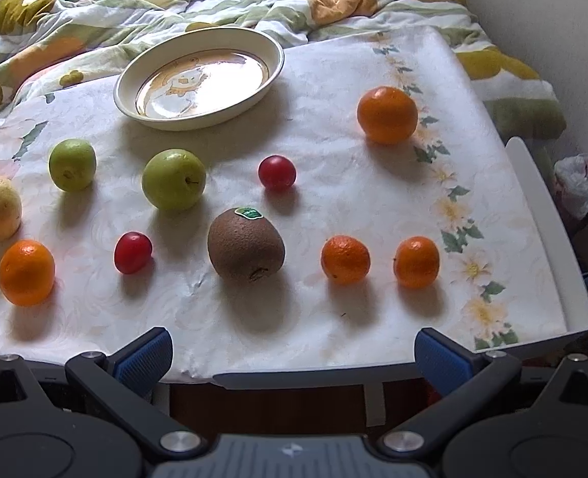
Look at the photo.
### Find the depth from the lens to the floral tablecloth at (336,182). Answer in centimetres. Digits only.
32.2

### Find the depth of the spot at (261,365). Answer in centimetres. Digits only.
24.1

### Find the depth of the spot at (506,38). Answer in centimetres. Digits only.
89.3

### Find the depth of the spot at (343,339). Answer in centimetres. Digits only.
24.8

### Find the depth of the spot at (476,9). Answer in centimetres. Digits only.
101.8

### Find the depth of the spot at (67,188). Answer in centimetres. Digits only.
31.8

